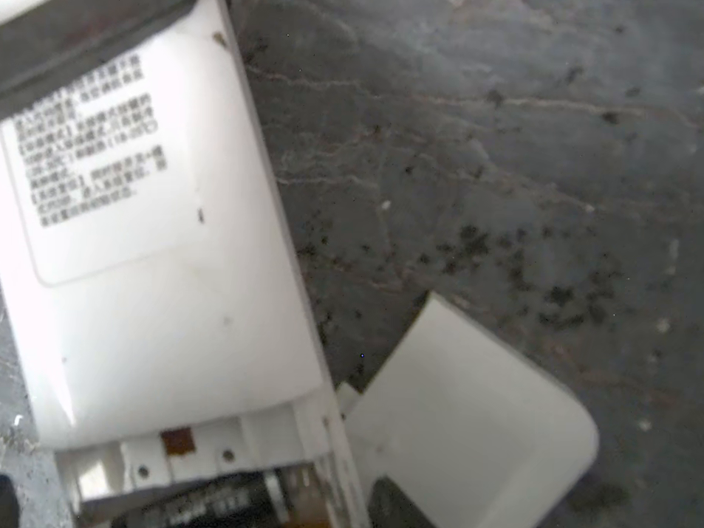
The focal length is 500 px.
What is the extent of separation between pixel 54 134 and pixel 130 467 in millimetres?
55

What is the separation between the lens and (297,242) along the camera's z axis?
0.395ft

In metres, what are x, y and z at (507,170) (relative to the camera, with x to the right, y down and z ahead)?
(0.029, -0.018, 0.114)

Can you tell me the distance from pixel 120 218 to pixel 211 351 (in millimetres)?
25

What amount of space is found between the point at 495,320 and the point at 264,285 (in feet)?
0.18

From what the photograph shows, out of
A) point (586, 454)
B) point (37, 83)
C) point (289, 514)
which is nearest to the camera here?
point (37, 83)

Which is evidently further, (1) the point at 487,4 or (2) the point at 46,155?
(1) the point at 487,4

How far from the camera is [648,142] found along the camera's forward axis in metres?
0.11

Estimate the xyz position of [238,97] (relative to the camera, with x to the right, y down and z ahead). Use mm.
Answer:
(-18, -25, 77)

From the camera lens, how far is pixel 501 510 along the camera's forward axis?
0.359 ft

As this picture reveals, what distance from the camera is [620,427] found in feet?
0.38

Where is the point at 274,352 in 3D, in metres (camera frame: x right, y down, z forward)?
(-0.013, 0.013, 0.080)

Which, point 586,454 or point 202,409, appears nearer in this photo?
point 202,409

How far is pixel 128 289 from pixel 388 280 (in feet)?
0.20

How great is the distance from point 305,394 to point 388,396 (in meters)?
0.03

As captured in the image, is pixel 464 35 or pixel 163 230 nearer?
pixel 163 230

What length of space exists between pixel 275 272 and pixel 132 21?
0.04 metres

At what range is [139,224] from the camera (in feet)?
0.24

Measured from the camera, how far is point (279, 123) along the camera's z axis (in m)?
0.12

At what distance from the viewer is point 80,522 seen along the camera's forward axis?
8.0 centimetres

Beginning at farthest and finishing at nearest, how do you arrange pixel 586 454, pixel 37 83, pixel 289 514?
pixel 586 454 → pixel 289 514 → pixel 37 83

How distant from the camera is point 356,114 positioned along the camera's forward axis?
0.12 metres

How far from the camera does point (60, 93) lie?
0.07 m
